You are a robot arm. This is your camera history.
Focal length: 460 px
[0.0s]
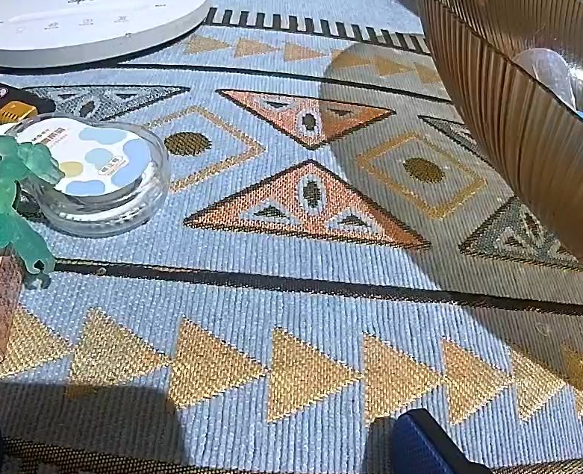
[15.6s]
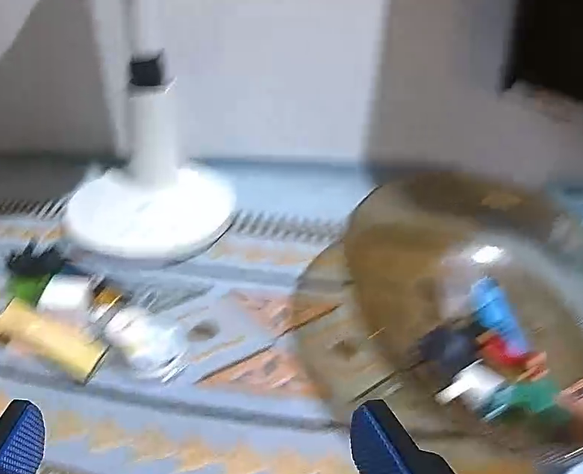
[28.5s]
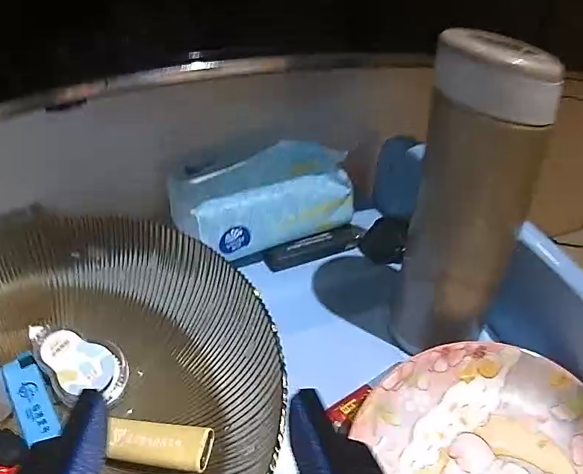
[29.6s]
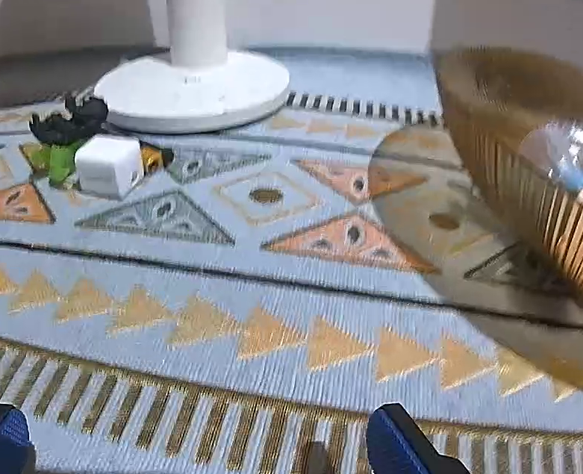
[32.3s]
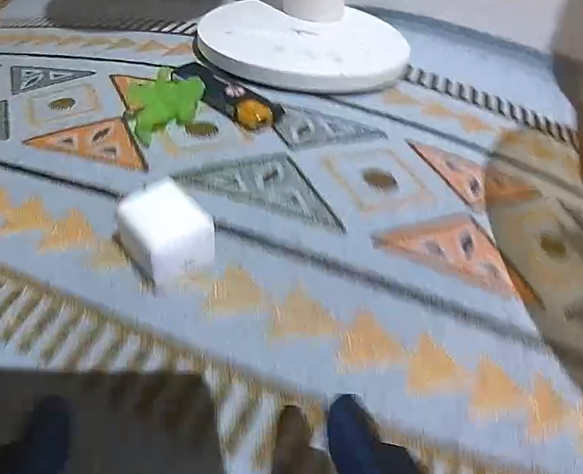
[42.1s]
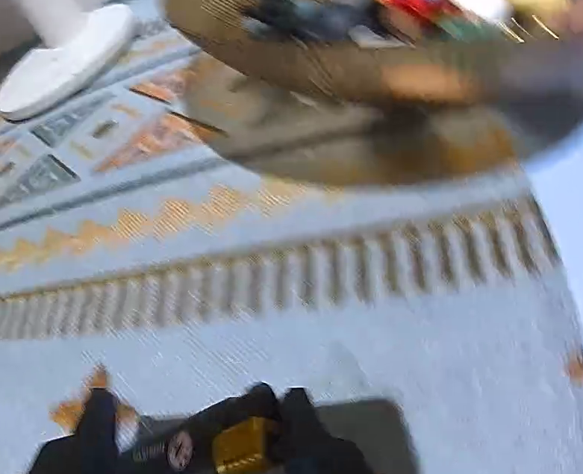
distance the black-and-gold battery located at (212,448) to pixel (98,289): 0.120 metres
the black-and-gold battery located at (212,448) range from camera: 0.108 metres
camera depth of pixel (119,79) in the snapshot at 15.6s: 0.445 metres
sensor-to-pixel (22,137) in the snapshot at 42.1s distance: 0.327 metres
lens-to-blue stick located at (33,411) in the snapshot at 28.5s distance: 0.220 metres
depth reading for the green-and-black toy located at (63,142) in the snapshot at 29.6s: 0.239 metres
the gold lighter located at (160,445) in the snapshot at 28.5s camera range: 0.204 metres
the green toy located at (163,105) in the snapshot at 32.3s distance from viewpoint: 0.237 metres
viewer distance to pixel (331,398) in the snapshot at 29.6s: 0.157 metres
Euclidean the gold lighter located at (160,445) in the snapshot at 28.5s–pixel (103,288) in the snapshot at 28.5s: 0.124 metres
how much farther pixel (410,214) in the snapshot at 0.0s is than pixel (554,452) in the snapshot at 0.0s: 0.055 metres
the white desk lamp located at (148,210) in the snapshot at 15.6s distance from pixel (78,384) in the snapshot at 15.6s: 0.183 metres
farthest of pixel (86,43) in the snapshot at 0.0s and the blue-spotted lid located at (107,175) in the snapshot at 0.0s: pixel (86,43) in the snapshot at 0.0s
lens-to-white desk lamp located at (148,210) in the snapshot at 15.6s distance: 0.398 metres
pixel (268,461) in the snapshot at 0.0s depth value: 0.104 metres
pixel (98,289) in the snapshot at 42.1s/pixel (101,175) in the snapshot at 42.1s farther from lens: pixel (101,175) in the snapshot at 42.1s
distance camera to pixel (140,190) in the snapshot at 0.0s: 0.142 metres
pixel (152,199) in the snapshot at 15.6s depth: 0.414 metres
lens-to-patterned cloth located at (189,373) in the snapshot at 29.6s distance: 0.160 metres
